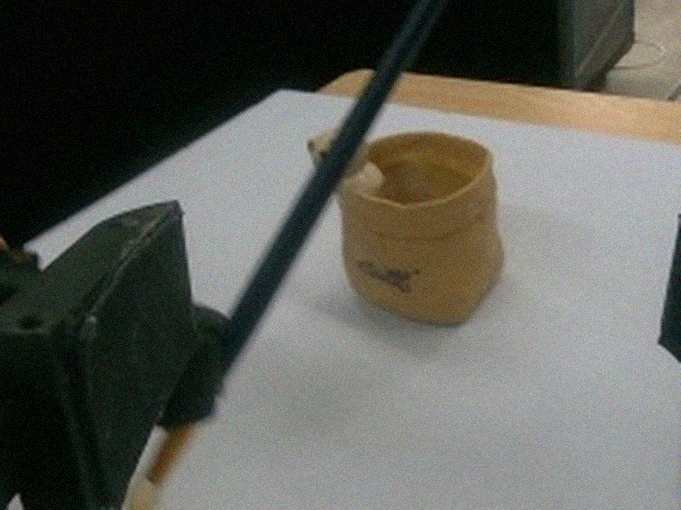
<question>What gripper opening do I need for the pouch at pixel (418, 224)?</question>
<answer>My estimate is 76mm.</answer>
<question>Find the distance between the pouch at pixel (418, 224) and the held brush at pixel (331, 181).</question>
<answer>About 141mm, straight-line.</answer>
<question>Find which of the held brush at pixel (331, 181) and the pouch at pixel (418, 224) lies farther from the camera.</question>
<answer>The pouch sits farther back.</answer>
